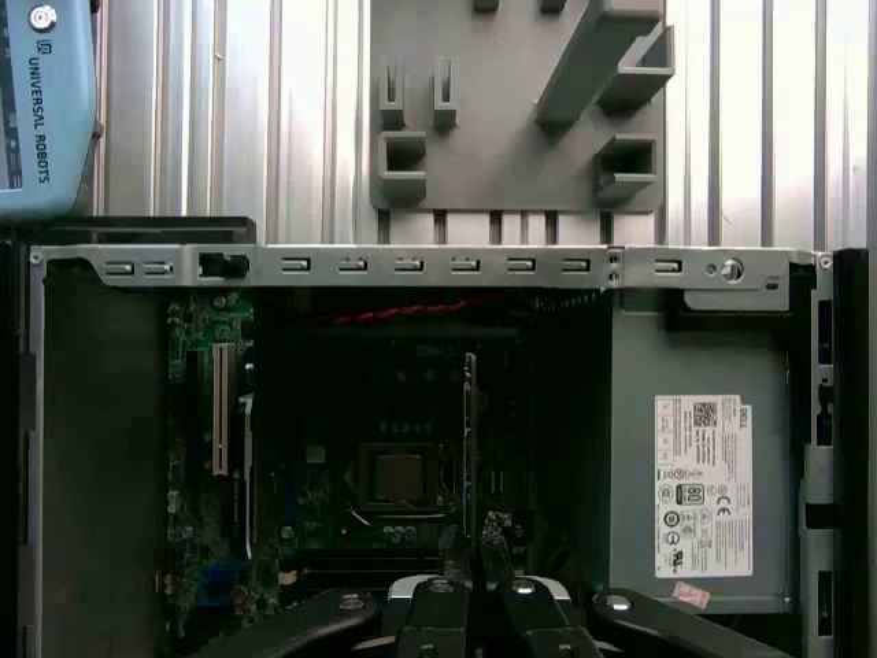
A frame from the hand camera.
> How is the white label positioned relative to the camera? Give its x, y, z in mm, where the axes are x forward, y left, z up.
(229, -113, -55)
